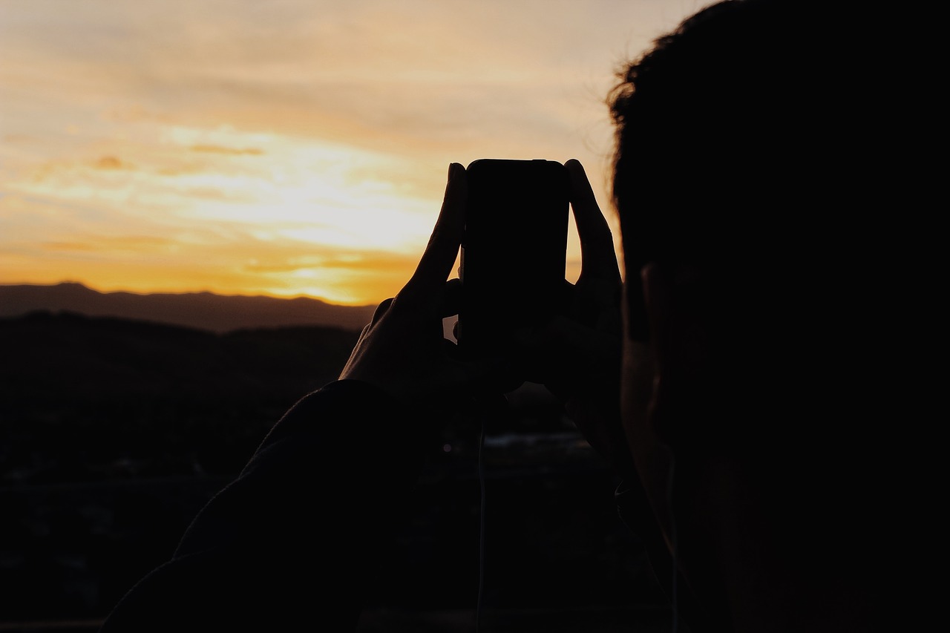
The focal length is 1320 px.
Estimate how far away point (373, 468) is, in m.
0.650
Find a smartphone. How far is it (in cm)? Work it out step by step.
Position in the image: (511, 250)
Edges: (490, 355), (528, 161)
Span in the image = √((528 - 490)² + (355 - 161)²) = 198 px
Real span ≈ 12.3 cm
Distance = focal length × real span / span in the image = 1320 × 12.3 / 198 = 82.0 cm
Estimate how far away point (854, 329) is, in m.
0.525
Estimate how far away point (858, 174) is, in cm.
52.5
